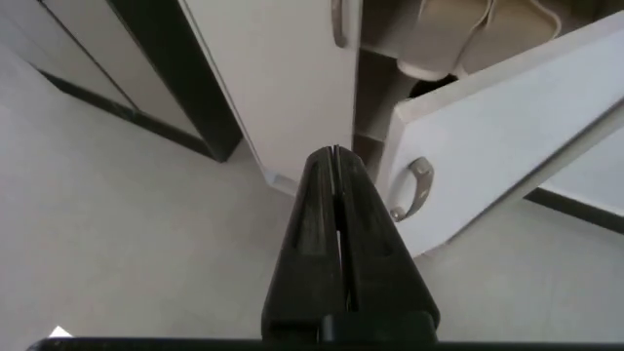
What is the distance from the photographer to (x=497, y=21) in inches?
17.06

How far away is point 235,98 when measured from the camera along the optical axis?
2.252 feet

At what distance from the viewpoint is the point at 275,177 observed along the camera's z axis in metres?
0.989

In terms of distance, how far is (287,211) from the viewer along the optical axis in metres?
0.952
